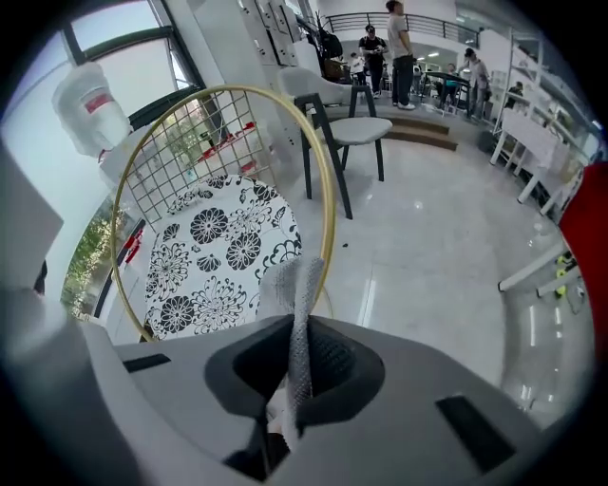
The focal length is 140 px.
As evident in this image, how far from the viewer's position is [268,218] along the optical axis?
249 mm

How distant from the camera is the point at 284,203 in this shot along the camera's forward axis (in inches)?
9.41

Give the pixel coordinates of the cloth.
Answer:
[296,284]

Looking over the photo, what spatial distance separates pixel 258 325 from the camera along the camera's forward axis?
0.08 metres

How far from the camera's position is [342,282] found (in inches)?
25.55

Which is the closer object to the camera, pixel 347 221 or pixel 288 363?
pixel 288 363

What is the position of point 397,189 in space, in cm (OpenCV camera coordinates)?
(69.3, -40.2, 86.6)

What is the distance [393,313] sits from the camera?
51.1 centimetres

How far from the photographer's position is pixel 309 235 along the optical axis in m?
0.85

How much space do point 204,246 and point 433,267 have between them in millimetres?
915

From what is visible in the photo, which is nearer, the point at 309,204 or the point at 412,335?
the point at 412,335

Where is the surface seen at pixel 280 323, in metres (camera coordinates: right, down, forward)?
(-0.013, 0.053, 0.090)

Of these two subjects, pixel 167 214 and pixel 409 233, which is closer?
pixel 167 214

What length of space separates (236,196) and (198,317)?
0.26 metres

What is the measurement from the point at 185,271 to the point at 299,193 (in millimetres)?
974

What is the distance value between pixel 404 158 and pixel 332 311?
4.776 ft

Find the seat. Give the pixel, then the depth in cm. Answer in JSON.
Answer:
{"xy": [214, 252], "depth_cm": 28.0}

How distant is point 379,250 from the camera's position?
0.68 m

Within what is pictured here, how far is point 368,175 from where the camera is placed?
1007mm
